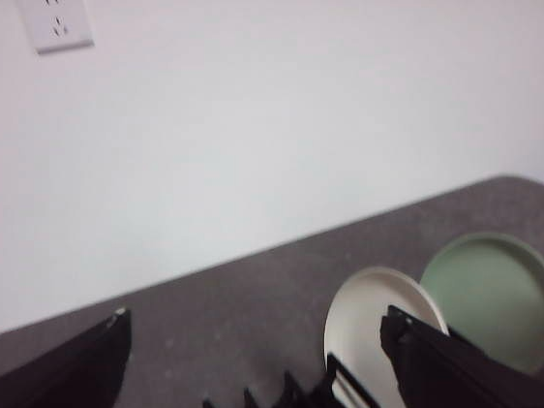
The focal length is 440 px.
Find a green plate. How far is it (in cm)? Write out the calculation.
Pixel: (493, 286)
Opposite edges: (467, 337), (534, 250)
Size in the image = √((534 - 467)² + (337 - 250)²) = 110 px
Real size ≈ 14.0 cm
Depth = focal length · real size / size in the image = 440 · 14.0 / 110 = 56.0 cm
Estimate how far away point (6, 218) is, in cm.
75.3
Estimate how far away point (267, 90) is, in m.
0.82
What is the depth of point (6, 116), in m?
0.69
